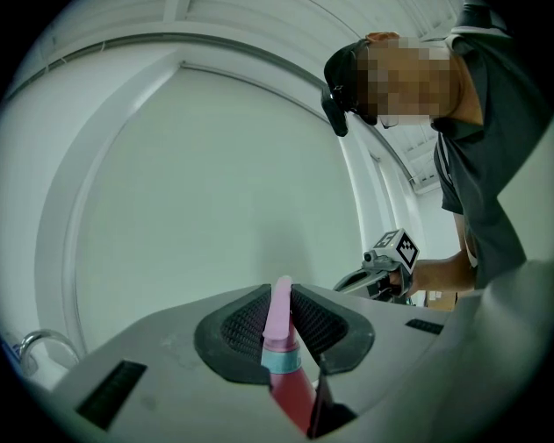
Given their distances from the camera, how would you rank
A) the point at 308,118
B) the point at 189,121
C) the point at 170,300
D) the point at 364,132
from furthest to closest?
the point at 364,132 > the point at 308,118 > the point at 189,121 > the point at 170,300

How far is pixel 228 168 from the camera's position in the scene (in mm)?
532

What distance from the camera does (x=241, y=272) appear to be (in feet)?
1.50

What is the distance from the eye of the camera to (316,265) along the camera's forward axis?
0.62m

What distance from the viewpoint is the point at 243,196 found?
536mm

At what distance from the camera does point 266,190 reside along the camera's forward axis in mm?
592

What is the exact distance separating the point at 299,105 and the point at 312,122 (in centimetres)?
20.0

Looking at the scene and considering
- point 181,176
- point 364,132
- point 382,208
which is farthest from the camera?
point 364,132

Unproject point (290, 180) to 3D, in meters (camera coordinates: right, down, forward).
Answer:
(0.069, -0.217, 0.674)

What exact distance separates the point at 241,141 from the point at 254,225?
0.43 m

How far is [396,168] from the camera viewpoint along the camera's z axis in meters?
1.68

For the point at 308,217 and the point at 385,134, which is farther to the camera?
the point at 385,134

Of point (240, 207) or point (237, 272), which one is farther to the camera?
point (240, 207)

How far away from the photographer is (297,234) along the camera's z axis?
2.006 ft

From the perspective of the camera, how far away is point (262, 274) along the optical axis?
0.49 metres

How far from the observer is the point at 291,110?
0.88 metres

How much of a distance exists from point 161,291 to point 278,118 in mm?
1110

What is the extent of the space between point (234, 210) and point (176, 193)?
23.3cm

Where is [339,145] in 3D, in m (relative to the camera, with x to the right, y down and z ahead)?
(0.586, -0.719, 1.079)

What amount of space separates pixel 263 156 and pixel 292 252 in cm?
49.3

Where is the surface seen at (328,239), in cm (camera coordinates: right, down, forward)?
(28.6, 9.7, 70.3)

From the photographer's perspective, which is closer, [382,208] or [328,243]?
[328,243]

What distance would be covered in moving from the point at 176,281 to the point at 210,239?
185 millimetres
